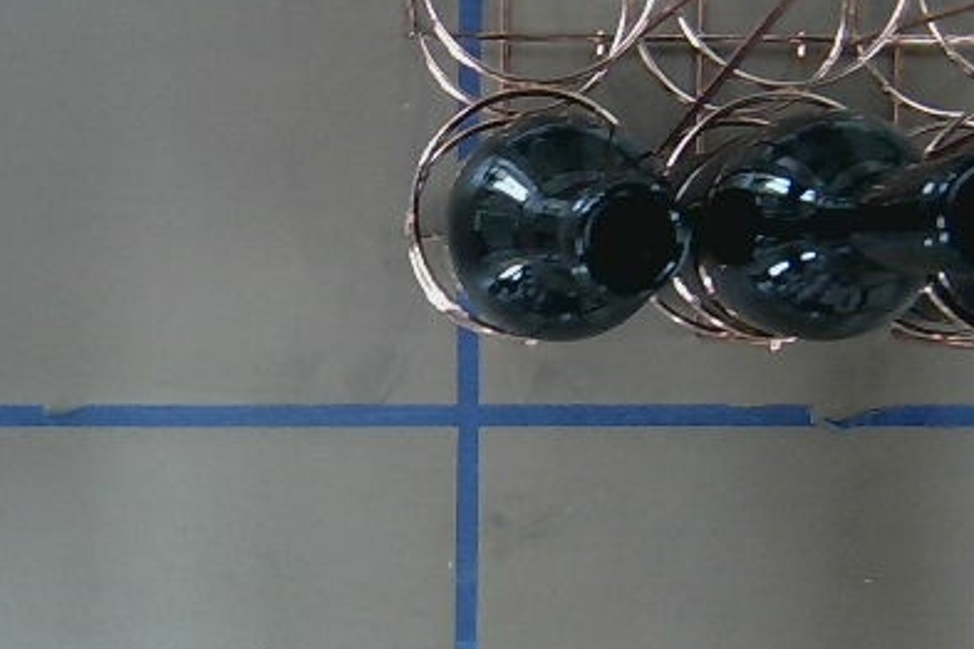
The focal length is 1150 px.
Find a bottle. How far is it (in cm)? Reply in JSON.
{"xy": [596, 239], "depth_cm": 26.3}
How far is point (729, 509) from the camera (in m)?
0.518
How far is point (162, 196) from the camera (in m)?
0.512
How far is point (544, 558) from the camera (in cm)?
51.8
